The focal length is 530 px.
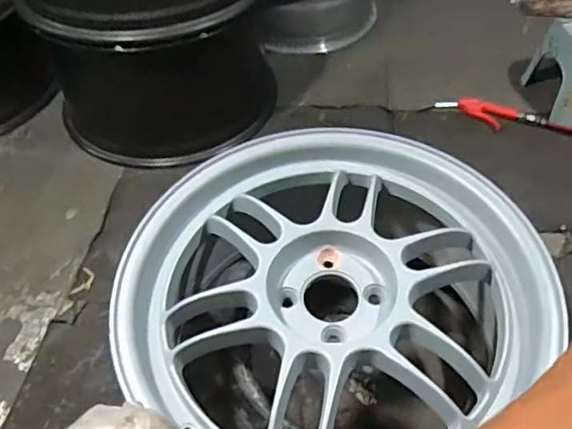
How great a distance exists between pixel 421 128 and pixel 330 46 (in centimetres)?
46.8

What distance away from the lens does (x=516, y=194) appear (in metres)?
1.232

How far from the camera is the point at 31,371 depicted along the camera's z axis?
89.7cm

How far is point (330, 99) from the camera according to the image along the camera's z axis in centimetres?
131.7

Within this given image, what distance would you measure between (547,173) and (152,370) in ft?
3.308

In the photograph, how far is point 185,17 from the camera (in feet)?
3.375

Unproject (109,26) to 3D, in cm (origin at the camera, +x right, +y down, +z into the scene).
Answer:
(-35.2, -37.3, 105.1)

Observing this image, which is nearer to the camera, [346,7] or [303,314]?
[303,314]

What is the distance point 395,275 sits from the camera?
0.578 metres

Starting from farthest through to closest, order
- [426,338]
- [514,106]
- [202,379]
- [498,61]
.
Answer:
[498,61], [514,106], [202,379], [426,338]

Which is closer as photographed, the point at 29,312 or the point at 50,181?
the point at 29,312

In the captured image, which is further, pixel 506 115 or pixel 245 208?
pixel 506 115

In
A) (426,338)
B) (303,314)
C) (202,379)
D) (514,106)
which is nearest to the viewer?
(426,338)

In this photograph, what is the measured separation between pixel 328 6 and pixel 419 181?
991mm

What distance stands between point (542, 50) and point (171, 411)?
122.2cm

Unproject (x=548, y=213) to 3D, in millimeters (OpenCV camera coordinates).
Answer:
(599, -3, 1205)

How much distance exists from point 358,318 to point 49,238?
0.729 metres

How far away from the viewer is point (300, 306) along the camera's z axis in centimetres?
60.0

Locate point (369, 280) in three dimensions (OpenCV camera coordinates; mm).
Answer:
(96, 76, 609)

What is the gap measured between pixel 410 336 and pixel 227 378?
0.295 metres

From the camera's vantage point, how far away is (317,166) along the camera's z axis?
70.2 cm

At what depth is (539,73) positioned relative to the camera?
1321 mm

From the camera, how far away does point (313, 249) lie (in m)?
0.613
